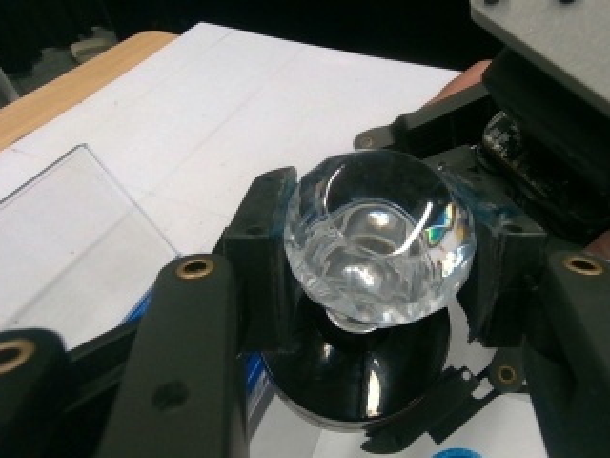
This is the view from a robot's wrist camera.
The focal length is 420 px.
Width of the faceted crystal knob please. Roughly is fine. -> Just about 4 centimeters.
